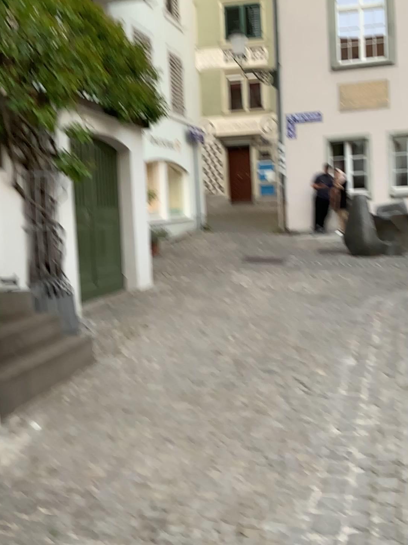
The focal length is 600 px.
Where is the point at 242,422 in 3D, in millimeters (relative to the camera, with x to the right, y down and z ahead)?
(234, 913, 3738)

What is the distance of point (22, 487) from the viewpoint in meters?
2.97

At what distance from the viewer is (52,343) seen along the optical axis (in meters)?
4.55

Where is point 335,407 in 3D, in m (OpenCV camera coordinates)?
(0.85, 0.88, 3.95)

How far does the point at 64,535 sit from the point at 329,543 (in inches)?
43.4

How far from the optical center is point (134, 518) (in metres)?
2.70

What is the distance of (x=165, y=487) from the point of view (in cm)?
296

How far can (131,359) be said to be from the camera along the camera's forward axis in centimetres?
490

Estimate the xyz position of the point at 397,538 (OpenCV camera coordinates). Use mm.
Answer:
(795, 1088, 2517)

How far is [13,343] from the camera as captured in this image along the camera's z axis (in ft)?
14.2

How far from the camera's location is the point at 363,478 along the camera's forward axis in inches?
119

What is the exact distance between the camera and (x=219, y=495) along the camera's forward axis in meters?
2.90

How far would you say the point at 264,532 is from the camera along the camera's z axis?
2609mm

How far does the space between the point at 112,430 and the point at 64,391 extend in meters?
0.73
